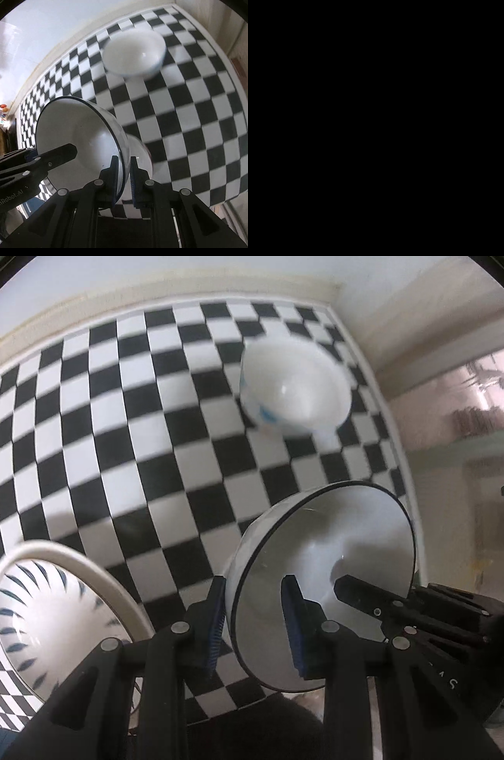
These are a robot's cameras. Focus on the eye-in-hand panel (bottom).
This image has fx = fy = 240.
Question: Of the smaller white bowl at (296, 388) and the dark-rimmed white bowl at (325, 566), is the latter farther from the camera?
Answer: no

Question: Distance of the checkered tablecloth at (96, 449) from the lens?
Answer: 173 mm

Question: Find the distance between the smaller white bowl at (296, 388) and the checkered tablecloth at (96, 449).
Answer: 206 mm

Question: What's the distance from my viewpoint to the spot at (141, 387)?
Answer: 187 mm

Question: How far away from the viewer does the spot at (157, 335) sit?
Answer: 192 mm

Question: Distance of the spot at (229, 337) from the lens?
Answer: 215 mm

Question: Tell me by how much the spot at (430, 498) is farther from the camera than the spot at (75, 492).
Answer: 201 mm

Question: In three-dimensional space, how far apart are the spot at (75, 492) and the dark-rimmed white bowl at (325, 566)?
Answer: 211 mm

